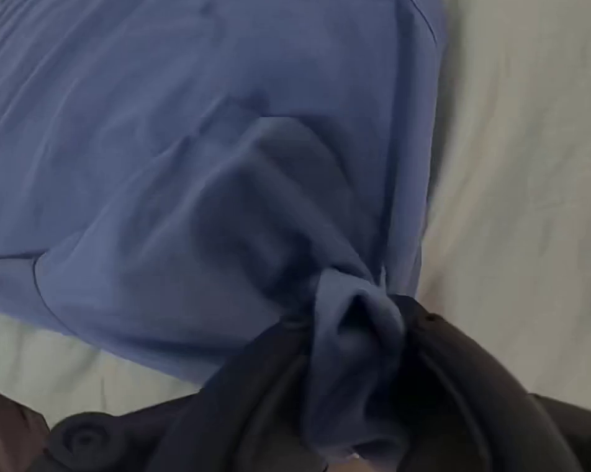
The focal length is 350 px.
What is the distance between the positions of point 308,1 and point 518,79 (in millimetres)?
118

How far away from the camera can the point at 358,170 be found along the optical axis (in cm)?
13.7

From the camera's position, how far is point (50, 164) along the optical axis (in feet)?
0.599

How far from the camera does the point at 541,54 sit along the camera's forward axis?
0.420ft

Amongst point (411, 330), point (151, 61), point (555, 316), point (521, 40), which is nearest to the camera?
point (411, 330)

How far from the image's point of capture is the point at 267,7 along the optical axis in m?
0.166

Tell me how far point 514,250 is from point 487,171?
1.37 inches

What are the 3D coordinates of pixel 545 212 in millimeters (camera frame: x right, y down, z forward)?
(100, -5, 118)

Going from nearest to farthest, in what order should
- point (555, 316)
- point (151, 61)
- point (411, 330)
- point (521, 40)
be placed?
point (411, 330)
point (555, 316)
point (521, 40)
point (151, 61)

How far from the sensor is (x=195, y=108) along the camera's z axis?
0.536 feet

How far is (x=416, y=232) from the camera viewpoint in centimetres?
12.9

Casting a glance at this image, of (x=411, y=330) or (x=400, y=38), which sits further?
(x=400, y=38)

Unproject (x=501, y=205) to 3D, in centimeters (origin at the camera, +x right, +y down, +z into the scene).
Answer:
(8.2, -0.9, 12.4)

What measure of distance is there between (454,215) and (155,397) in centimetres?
15.6

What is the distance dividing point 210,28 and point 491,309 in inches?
7.90

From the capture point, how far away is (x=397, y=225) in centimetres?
12.9

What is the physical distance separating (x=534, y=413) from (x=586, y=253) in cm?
9.6

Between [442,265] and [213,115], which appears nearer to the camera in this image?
[442,265]

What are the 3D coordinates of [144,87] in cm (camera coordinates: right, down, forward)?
(-8.8, -7.8, 17.7)

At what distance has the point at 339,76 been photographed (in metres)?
0.145

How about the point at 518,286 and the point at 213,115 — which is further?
the point at 213,115

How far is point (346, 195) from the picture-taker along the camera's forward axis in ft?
0.442
